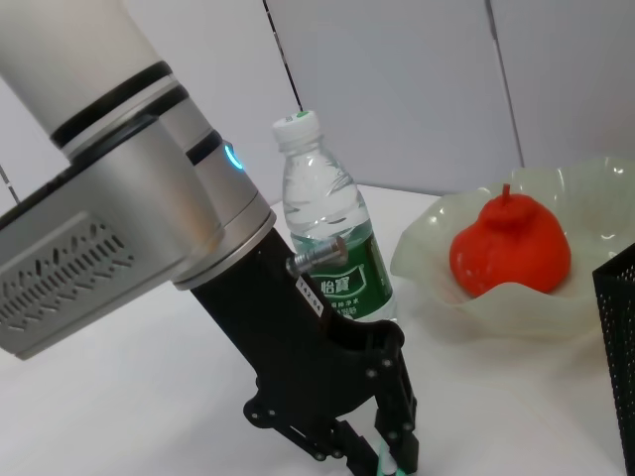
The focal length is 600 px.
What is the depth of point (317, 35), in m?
0.778
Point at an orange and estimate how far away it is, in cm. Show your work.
Pixel: (508, 249)
Edge pixels: (476, 221), (550, 292)
Apparent span = √((550 − 476)² + (292 − 221)²) = 103 px
Actual span ≈ 7.2 cm
Depth = focal length × actual span / apparent span = 600 × 7.2 / 103 = 41.9 cm
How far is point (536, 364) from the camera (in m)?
0.378
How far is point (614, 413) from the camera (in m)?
0.321
